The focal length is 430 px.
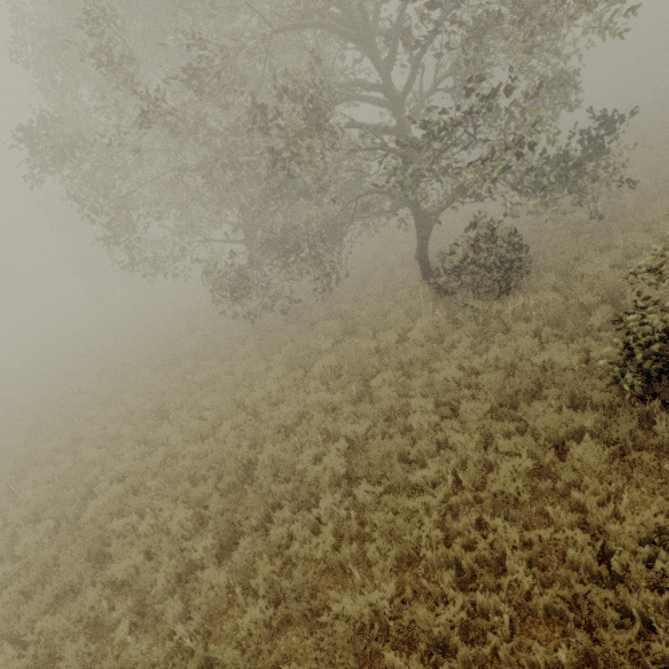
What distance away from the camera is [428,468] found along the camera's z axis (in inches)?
275

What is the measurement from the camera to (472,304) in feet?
40.4

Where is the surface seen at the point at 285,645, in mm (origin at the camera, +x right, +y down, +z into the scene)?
(-626, 3965, 5243)

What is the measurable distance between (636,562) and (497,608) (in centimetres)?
160

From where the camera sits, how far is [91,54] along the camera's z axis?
390 inches

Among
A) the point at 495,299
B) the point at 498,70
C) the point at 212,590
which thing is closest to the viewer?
the point at 212,590

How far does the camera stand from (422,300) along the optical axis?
13.7 meters

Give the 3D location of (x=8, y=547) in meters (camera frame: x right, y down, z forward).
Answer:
(-7.00, 4.59, 8.64)

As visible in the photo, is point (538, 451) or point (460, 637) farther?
point (538, 451)

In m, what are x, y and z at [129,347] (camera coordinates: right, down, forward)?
(-11.67, 0.77, 23.68)

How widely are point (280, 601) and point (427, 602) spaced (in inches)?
86.8

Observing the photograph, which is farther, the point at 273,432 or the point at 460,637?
the point at 273,432

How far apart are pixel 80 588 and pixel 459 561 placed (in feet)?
21.3

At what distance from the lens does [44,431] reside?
1475 centimetres

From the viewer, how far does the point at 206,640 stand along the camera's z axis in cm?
564

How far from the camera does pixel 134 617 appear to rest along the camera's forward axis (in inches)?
244

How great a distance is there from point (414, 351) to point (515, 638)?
6532 mm

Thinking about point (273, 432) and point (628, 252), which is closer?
point (273, 432)

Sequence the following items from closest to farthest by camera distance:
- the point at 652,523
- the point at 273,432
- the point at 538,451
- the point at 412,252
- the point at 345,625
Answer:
1. the point at 345,625
2. the point at 652,523
3. the point at 538,451
4. the point at 273,432
5. the point at 412,252

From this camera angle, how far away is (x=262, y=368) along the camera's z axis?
44.1 feet

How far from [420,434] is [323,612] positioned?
11.8ft

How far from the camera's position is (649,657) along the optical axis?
3.87 meters
